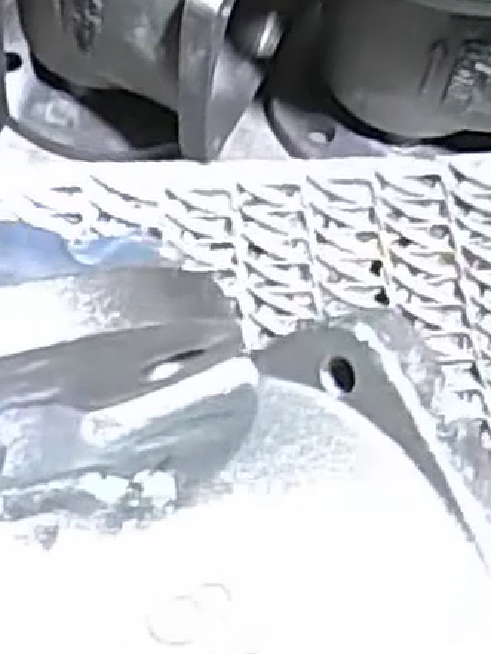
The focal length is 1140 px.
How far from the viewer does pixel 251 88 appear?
0.683 metres

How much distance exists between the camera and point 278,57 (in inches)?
27.20

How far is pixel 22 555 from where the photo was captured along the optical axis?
229 millimetres

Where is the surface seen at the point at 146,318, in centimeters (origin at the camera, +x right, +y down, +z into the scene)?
(-2.0, -0.2, 23.0)

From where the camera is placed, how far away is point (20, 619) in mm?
225

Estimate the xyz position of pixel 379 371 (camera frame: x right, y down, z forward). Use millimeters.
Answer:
(32, 10, 275)

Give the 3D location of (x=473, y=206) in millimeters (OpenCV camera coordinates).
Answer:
(94, -50, 471)

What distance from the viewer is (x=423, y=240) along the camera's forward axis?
466 mm

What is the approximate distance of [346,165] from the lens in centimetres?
47.5

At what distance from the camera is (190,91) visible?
0.588m

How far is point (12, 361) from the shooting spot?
0.216m

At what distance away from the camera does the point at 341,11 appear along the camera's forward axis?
64.4 cm
